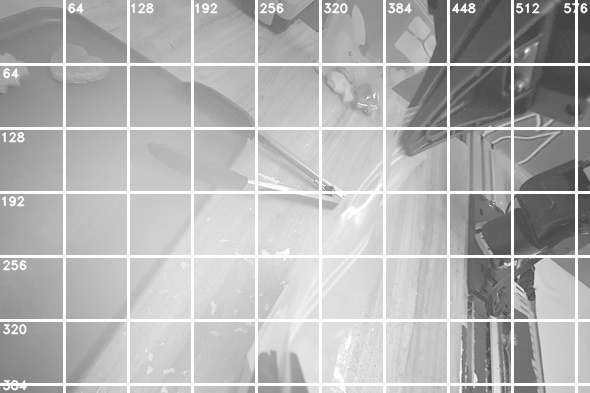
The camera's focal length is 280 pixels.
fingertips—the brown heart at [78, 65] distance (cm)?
35 cm

